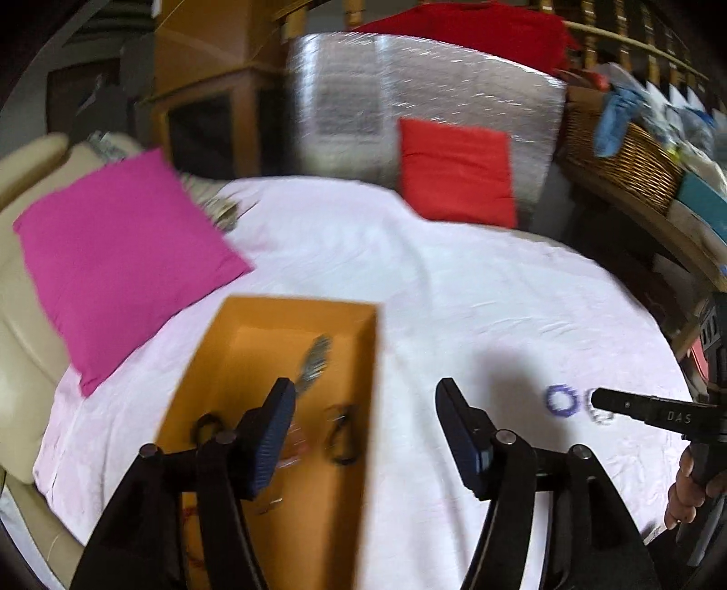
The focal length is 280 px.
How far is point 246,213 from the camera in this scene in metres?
0.554

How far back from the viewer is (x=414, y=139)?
2.545 feet

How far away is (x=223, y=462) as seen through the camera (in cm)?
6.3

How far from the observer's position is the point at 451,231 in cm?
63.1

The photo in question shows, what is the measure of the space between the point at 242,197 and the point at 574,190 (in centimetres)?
123.2

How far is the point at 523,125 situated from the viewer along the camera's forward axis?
0.717 meters

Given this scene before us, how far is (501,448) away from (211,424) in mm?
286

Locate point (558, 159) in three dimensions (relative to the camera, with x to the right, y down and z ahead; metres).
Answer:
(0.761, -0.596, 0.766)

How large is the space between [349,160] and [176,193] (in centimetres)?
68.2

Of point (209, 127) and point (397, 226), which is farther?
point (209, 127)

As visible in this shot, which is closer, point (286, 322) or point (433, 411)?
point (433, 411)

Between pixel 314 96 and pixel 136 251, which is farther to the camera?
pixel 314 96

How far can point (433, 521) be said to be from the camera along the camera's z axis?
19.8 cm

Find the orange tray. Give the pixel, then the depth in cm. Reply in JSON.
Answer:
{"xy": [291, 309], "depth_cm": 33.3}

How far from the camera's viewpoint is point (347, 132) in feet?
2.752

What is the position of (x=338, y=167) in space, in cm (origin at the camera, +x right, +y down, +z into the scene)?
(-8.9, -53.8, 93.8)

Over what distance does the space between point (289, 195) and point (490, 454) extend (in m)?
0.649

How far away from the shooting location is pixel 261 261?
524 millimetres
